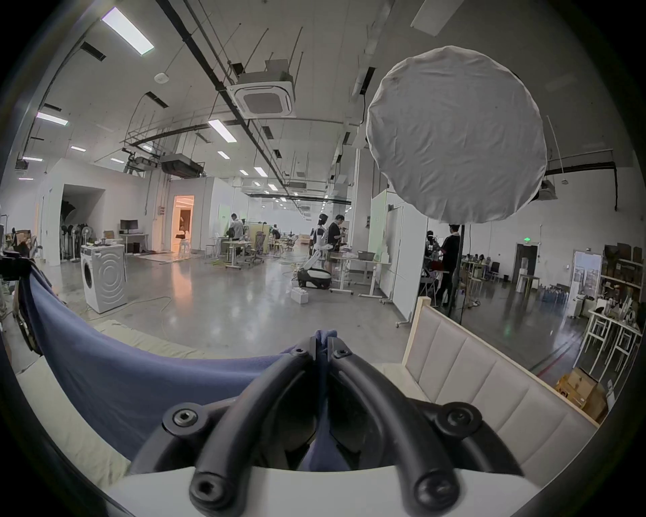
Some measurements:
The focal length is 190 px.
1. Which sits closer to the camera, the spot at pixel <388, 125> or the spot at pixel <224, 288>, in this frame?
the spot at pixel <388, 125>
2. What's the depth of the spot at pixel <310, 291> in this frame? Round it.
3.8m
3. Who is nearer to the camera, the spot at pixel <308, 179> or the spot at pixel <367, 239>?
the spot at pixel <367, 239>
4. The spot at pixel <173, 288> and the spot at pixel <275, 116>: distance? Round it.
3.7m
